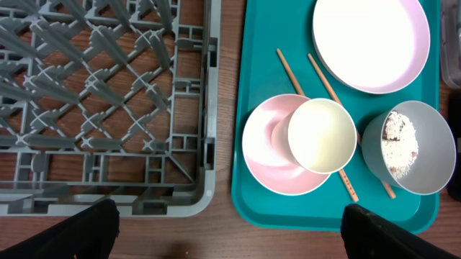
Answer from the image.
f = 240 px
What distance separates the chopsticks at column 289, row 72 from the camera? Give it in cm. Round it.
approximately 33 cm
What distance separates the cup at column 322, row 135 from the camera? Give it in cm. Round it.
approximately 25 cm
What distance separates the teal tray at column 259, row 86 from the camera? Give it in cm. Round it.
approximately 32 cm
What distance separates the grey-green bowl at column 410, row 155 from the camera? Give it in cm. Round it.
approximately 34 cm
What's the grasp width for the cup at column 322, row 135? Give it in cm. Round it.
approximately 7 cm
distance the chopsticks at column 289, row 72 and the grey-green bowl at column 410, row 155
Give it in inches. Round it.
approximately 8 in
